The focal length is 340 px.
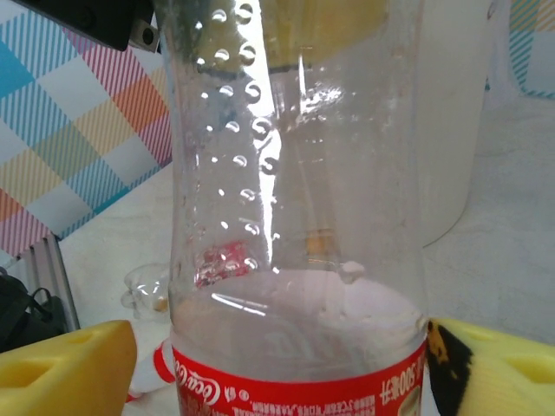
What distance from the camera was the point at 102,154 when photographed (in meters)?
0.705

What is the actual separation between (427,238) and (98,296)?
0.474m

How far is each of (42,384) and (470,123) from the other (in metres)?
0.340

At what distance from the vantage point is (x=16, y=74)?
57.3 cm

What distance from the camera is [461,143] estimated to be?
0.310 m

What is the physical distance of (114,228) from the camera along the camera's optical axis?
64.1 cm

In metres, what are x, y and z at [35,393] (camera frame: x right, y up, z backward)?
(-0.041, -0.032, -0.058)

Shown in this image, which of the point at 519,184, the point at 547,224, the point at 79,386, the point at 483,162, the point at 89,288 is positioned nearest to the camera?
the point at 79,386

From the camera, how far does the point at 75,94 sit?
634mm

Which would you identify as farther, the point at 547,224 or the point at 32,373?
the point at 547,224

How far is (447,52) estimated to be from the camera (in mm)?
236

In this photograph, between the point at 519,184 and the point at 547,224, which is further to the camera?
the point at 519,184

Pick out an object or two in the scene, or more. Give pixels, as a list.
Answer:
- red-labelled bottle (295, 217)

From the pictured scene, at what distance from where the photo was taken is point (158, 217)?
24.23 inches

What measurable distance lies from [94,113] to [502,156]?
0.699m

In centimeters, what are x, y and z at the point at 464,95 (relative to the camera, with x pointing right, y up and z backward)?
(15.4, 9.1, -27.2)

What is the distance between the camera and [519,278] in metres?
0.328

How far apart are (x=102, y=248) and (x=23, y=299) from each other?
19.4 centimetres
